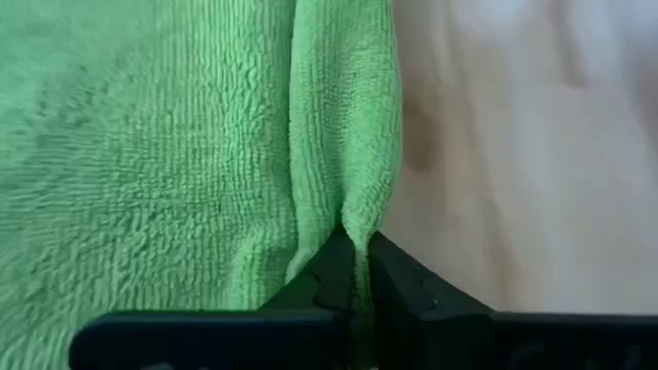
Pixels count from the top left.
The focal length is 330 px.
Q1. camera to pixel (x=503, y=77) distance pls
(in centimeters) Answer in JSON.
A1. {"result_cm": 13.7}

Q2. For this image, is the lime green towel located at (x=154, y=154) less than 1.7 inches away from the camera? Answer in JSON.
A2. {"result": false}

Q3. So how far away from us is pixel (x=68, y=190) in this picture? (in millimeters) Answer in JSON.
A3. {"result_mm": 101}

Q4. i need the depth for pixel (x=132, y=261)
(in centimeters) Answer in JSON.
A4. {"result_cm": 9.8}

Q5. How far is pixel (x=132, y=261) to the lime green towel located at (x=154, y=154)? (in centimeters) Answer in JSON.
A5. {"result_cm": 3.4}

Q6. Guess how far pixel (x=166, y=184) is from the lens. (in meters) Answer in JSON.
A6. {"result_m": 0.106}

